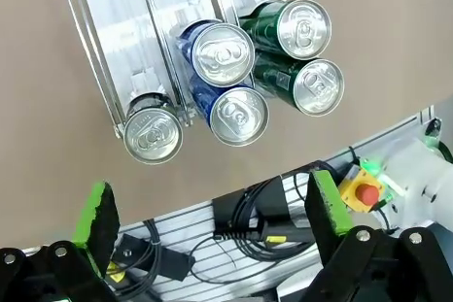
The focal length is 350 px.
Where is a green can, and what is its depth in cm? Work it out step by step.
Location: (311, 84)
Opposite edges: (295, 107), (300, 60)
Span in the image = sqrt((300 - 295)**2 + (107 - 60)**2) = 47 px
Actual span ~ 4.1 cm
Depth = focal length * actual span / span in the image = 350 * 4.1 / 47 = 30.5 cm
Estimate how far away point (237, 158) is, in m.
0.458
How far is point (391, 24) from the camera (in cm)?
44.8
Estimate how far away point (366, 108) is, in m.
0.471
